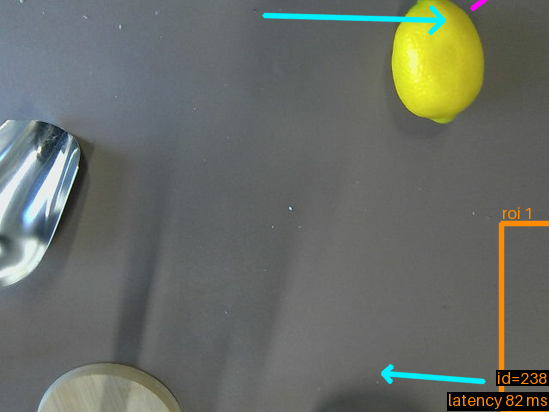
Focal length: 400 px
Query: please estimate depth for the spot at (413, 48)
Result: It's 28.3 cm away.
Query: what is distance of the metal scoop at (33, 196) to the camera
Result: That's 33.1 cm.
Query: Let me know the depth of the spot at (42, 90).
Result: Somewhere near 33.7 cm.
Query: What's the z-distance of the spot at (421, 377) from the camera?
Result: I'd estimate 39.8 cm.
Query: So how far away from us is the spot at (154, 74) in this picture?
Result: The depth is 33.4 cm.
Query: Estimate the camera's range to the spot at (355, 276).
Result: Roughly 37.4 cm.
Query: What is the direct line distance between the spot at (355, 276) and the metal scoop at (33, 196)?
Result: About 29.1 cm apart.
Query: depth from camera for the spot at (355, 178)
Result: 35.4 cm.
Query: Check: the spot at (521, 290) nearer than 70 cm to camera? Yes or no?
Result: yes
